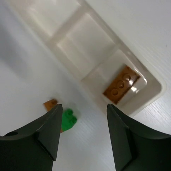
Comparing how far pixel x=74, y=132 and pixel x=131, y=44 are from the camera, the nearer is pixel x=131, y=44.
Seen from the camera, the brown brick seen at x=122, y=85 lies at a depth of 9.4 inches.
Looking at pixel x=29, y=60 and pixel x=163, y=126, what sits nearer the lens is pixel x=163, y=126.
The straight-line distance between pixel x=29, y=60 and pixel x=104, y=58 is 6.0 inches.
